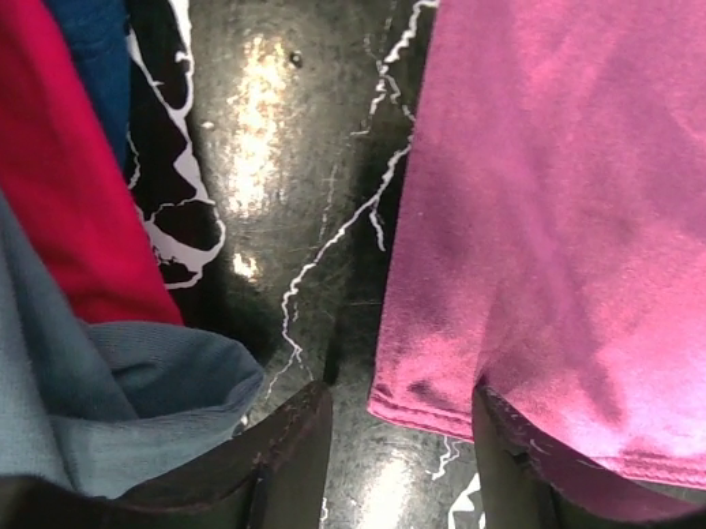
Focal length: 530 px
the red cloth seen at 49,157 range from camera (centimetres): 10.2
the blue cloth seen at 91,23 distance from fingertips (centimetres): 11.0
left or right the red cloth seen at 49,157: left
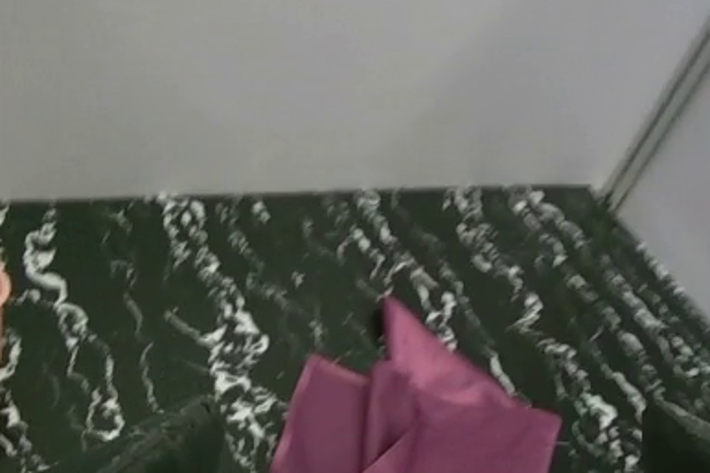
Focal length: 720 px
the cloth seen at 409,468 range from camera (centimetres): 58.7
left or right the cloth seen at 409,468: left
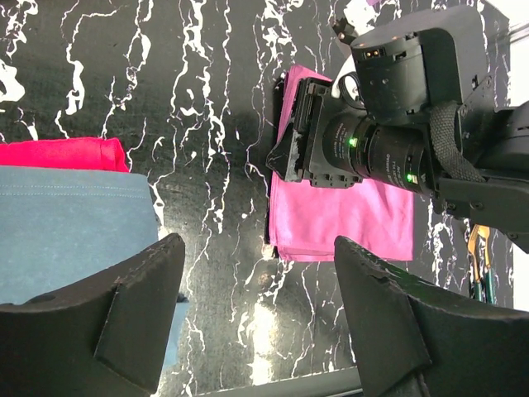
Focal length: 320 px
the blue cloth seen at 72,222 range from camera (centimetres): 24.7
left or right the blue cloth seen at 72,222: left
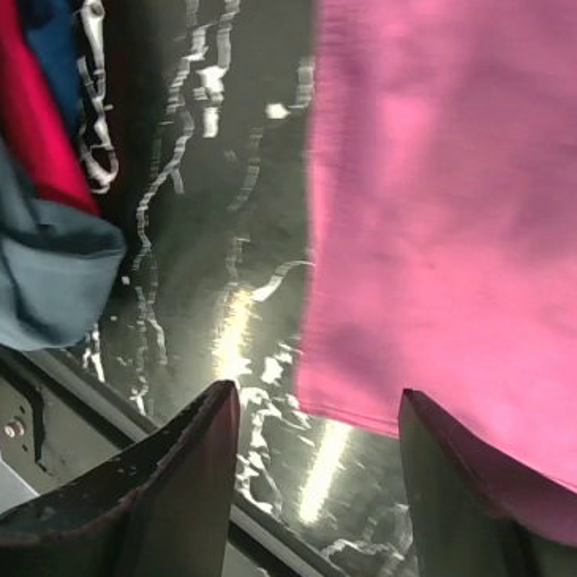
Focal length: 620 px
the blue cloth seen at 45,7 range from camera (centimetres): 25.1
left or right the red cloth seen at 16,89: left
